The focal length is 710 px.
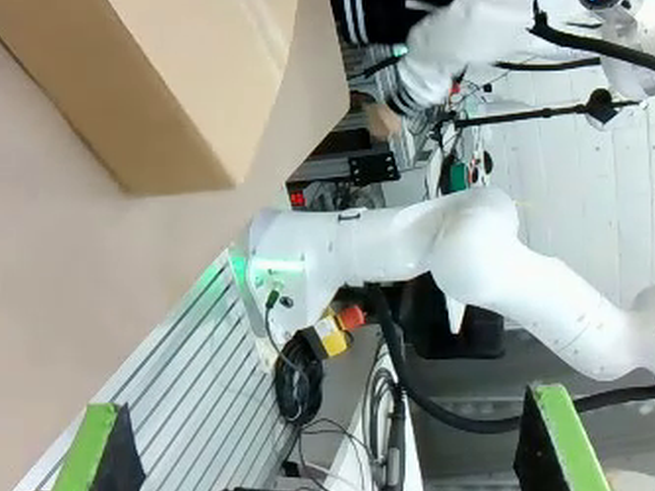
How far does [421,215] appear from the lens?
101.0 cm

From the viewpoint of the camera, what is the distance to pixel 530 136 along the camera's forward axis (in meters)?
3.351

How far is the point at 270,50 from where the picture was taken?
2.000 ft

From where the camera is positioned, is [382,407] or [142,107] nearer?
[142,107]

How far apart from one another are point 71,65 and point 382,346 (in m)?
0.964

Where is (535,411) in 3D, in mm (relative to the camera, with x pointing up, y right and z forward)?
(-32, 40, 132)

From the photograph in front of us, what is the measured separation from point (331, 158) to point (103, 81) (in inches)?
69.28

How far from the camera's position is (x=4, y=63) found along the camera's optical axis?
44.5 centimetres

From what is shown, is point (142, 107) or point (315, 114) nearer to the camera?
point (142, 107)

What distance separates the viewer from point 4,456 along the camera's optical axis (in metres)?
0.435

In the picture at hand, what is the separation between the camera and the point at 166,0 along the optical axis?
1.493 feet

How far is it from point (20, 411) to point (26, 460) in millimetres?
37

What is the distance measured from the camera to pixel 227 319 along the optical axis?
3.281 ft

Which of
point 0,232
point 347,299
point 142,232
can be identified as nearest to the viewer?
point 0,232

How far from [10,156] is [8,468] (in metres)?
0.215

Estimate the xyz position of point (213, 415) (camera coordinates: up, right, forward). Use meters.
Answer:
(-0.235, -0.154, 0.956)

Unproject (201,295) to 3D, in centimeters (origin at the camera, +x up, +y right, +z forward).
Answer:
(-6.8, -16.8, 94.6)

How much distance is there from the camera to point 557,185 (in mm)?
3442

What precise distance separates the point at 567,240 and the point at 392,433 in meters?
2.531

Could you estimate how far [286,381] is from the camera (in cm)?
114.2

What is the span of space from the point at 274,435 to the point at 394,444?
0.309 m

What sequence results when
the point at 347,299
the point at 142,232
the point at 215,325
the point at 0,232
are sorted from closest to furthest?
the point at 0,232
the point at 142,232
the point at 215,325
the point at 347,299

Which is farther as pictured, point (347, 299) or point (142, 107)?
point (347, 299)
